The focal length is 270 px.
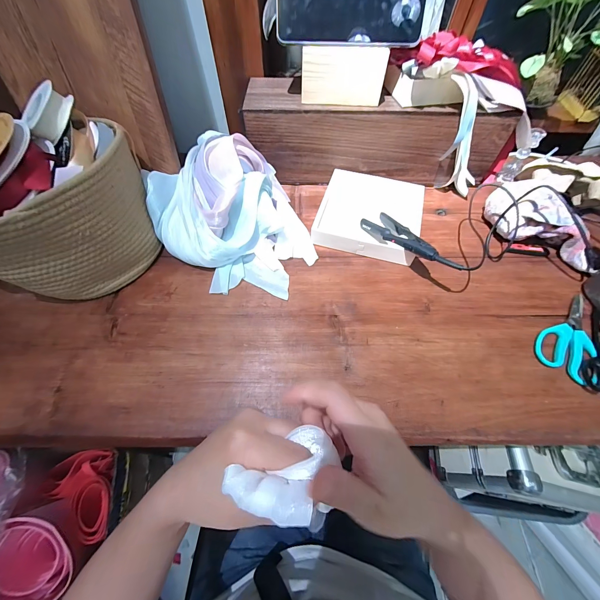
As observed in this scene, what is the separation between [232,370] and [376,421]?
0.274 meters

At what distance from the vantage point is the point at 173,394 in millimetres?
393

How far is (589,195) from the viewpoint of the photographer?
583 millimetres

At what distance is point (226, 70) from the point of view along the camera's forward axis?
0.594 m

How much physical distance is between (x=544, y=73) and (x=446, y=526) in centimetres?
92.6

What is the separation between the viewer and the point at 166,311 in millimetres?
466

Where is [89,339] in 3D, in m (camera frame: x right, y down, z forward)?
(-0.349, 0.066, 0.440)

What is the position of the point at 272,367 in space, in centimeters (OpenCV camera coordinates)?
(-4.3, 10.5, 41.3)

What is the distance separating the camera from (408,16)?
0.445 metres

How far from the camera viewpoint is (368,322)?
0.454 metres

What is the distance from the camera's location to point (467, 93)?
49.4 cm

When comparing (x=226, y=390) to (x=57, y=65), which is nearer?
(x=226, y=390)

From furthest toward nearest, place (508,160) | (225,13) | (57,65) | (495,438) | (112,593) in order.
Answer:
(508,160) → (225,13) → (57,65) → (495,438) → (112,593)

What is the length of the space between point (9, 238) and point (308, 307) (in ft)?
1.368

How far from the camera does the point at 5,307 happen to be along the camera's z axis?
476 mm

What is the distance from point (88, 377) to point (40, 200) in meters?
0.255

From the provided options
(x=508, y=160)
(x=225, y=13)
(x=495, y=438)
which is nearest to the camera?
(x=495, y=438)

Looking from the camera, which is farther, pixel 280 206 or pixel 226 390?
pixel 280 206

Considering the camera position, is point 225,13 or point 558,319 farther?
point 225,13

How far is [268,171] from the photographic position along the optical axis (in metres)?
0.608

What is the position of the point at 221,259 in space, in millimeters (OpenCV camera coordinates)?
(-146, -75, 492)

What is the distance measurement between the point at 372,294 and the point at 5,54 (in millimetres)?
723

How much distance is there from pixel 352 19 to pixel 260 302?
51.2 cm
